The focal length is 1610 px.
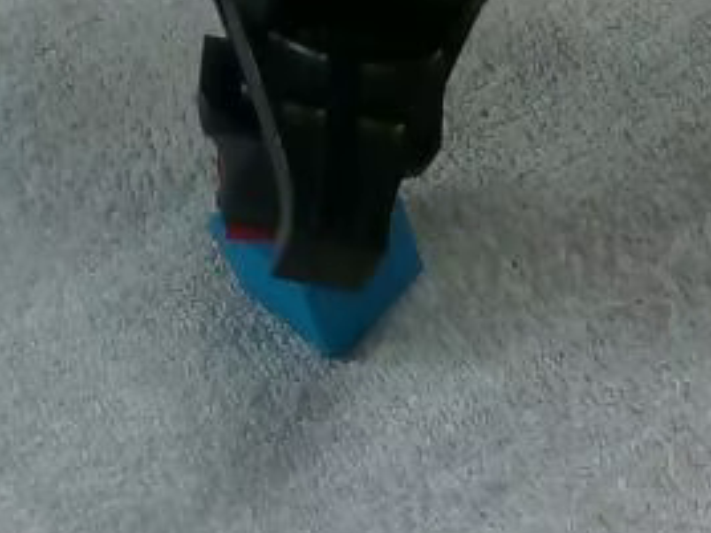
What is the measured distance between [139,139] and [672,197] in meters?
0.172

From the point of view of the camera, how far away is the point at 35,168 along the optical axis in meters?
0.525

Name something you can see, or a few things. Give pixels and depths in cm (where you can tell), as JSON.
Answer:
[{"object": "red cube", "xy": [250, 234], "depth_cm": 40.0}, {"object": "blue cube", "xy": [330, 295]}]

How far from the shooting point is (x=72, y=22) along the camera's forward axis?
554 mm

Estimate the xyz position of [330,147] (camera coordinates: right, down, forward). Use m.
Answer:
(-0.005, -0.024, 0.325)

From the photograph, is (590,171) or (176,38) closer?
(590,171)

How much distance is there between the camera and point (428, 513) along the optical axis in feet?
1.436

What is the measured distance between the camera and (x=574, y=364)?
0.452 m

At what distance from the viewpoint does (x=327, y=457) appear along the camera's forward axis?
45.2 centimetres

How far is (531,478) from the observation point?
1.434 feet

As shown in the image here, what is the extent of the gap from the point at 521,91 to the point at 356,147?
7.39 inches

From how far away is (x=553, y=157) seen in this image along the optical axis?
1.606 feet

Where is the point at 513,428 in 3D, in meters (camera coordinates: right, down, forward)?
(0.044, 0.045, 0.446)

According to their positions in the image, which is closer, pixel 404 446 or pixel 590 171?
pixel 404 446

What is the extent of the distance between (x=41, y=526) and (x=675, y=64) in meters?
0.234

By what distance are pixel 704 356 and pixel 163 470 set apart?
0.155m

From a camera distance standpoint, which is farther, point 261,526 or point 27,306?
point 27,306

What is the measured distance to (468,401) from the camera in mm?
453
